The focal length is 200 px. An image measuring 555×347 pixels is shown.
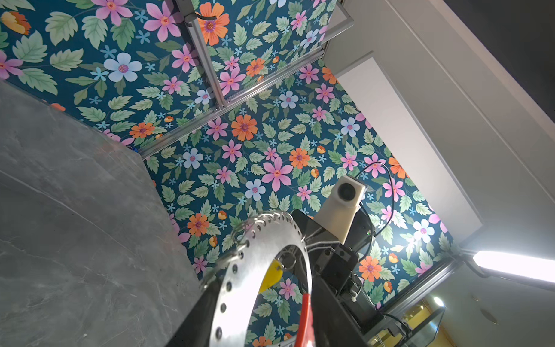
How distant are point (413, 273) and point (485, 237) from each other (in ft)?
1.532

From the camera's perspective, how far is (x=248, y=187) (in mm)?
854

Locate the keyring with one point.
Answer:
[263,235]

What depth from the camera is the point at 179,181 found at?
33.12 inches

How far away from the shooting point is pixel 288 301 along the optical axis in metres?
0.780

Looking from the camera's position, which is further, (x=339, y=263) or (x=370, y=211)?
(x=370, y=211)

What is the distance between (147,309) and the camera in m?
0.419

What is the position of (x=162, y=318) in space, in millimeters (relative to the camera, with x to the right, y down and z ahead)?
(-265, 311, 447)

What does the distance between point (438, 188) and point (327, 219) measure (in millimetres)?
1003

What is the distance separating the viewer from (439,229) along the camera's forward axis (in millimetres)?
867

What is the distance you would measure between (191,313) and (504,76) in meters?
2.102

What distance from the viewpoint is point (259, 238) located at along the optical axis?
0.337ft

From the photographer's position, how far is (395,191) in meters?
0.887

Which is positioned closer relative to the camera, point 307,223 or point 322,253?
point 322,253

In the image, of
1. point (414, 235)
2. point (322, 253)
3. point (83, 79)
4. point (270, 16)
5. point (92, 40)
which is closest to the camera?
point (322, 253)

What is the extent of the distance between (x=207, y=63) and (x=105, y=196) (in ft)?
1.502

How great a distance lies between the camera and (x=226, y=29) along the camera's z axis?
23.97 inches

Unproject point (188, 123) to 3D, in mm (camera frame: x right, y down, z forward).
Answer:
(-392, -204, 870)
